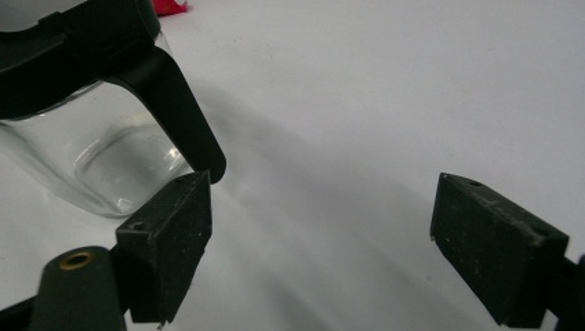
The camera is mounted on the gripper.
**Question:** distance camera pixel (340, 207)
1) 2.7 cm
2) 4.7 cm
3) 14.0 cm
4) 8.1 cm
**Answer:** 3

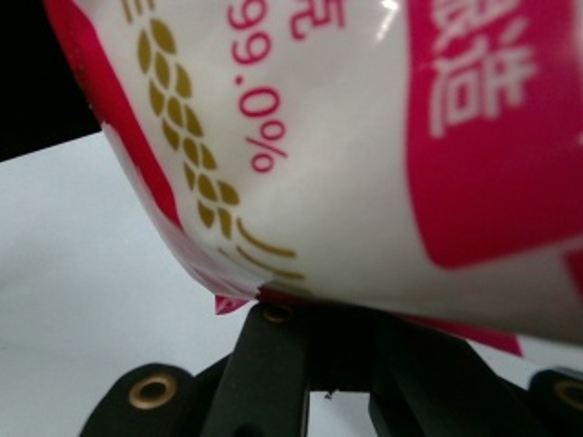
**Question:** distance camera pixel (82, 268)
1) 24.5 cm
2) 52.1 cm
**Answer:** 1

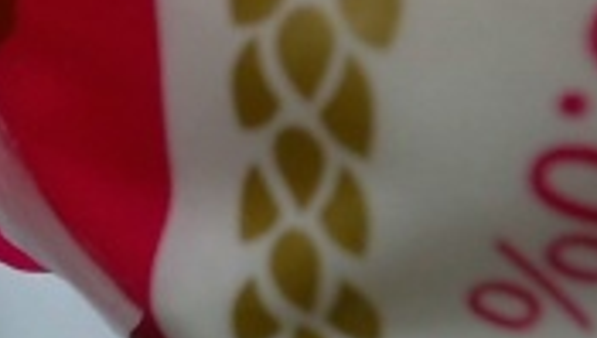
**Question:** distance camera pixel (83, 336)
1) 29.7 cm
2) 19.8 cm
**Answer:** 2

